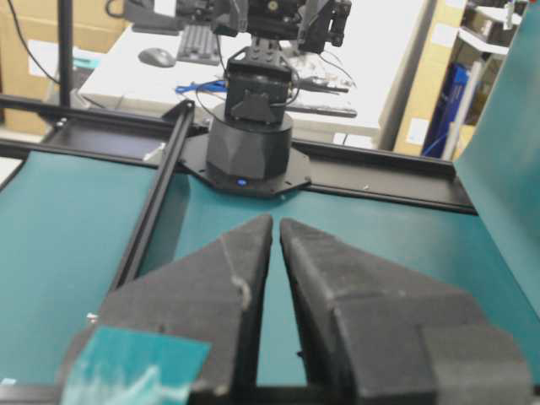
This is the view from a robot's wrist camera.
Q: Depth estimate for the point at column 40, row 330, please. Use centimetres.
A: 51.1 centimetres
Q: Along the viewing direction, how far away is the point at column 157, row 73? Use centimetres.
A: 139.6 centimetres
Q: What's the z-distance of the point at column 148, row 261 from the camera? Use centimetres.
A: 62.7 centimetres
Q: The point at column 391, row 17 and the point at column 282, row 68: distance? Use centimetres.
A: 205.6 centimetres
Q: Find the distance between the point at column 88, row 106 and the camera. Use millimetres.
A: 1024 millimetres
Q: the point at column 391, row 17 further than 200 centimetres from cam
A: Yes
